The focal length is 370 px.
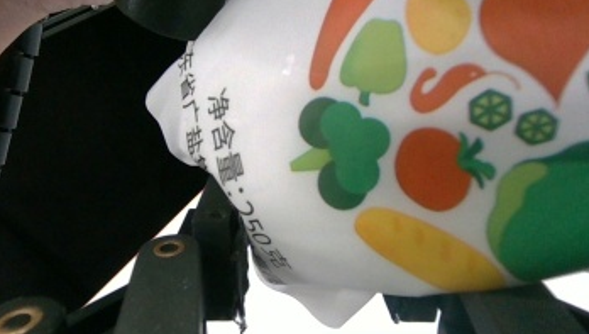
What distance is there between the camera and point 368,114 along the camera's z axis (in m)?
0.060

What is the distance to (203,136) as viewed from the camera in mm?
77

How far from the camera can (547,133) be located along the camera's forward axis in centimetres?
5.3

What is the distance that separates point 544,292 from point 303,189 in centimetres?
4.3

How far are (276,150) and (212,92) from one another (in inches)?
0.77

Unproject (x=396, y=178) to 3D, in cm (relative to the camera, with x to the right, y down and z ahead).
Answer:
(1.7, 0.2, 6.1)

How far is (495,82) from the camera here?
0.054 m

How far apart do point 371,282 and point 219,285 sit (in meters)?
0.032

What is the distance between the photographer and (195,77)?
0.078 m

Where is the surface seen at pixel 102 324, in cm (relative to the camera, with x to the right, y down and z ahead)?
(-3.5, 2.9, 6.5)

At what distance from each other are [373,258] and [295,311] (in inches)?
7.30

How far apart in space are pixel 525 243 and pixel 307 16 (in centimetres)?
5.1

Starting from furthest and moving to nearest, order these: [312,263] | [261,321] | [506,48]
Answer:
1. [261,321]
2. [312,263]
3. [506,48]

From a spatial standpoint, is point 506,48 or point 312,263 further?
point 312,263

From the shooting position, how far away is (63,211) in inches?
33.35

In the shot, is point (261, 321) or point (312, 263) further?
point (261, 321)

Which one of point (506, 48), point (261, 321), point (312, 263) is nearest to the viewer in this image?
point (506, 48)

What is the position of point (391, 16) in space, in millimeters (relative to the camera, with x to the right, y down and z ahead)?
(15, -23, 57)

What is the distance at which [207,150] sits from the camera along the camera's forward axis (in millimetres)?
77

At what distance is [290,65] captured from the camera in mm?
65

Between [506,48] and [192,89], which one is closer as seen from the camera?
[506,48]

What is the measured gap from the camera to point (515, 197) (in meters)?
0.057
